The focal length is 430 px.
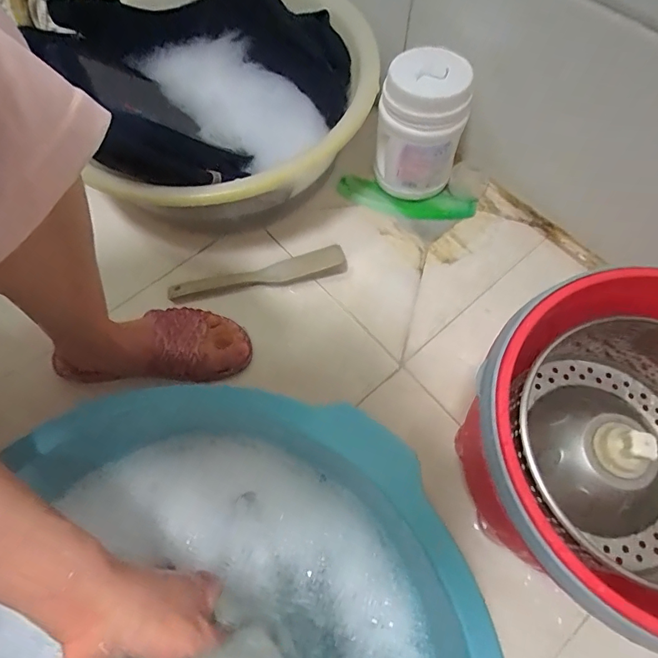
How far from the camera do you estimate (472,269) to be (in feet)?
1.875

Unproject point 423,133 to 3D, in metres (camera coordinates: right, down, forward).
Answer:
(0.110, -0.228, 0.505)

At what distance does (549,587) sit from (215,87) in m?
0.732

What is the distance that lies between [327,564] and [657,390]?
0.333 meters

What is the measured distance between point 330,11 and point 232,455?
0.593m

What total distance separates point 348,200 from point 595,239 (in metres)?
0.389

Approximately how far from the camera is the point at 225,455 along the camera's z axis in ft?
1.176

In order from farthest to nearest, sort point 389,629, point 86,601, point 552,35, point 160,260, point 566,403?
point 160,260, point 552,35, point 566,403, point 389,629, point 86,601

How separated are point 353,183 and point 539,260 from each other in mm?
282

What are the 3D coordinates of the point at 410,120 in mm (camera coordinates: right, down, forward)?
(95, -241, 501)

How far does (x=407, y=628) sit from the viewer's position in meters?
0.315

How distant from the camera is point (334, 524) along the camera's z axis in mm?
347

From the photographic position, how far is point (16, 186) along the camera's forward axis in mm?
218

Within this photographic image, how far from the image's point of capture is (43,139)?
20.1 centimetres

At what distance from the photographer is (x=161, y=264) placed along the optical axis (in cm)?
58.9

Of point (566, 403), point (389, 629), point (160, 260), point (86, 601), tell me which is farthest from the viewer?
point (160, 260)

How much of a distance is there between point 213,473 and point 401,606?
0.175 meters

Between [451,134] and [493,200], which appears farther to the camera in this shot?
[493,200]

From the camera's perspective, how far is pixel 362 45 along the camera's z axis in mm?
566

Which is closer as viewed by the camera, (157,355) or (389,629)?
(389,629)

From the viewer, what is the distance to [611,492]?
34.1 centimetres

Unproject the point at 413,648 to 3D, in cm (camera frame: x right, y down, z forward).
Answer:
(6.1, 23.0, 31.3)

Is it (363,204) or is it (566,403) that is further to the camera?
(363,204)
